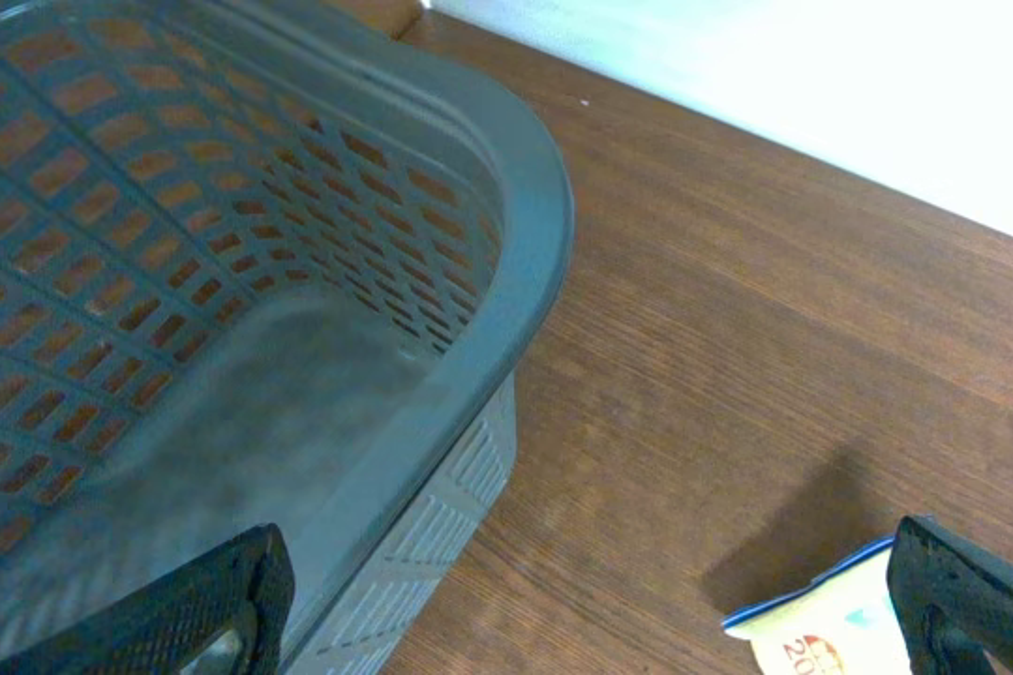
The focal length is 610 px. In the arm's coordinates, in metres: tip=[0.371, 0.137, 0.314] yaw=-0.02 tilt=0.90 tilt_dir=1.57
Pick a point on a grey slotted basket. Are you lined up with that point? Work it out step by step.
Grey slotted basket: pixel (248, 156)
Where the gripper would land if lowered straight down: (605, 610)
Offset right in the picture ~ -0.198 m
Offset up in the picture ~ 0.224 m
Picture right, in the arm's axes = (cos(yaw), sin(yaw)) = (cos(-0.02), sin(-0.02)) = (1.000, -0.020)
Picture up, in the arm's axes = (-sin(yaw), cos(yaw)) = (0.020, 1.000)
Move = offset right * picture right + offset up * picture up = -0.198 * (1.000, -0.020) + 0.224 * (0.020, 1.000) = (-0.194, 0.228) m
Target = tip + move = (0.371, 0.137) + (-0.194, 0.228) = (0.177, 0.365) m
Distance to move = sqrt((-0.194)**2 + 0.228**2) = 0.299 m
Lined up (within 0.02 m)? 0.299 >= 0.02, so no
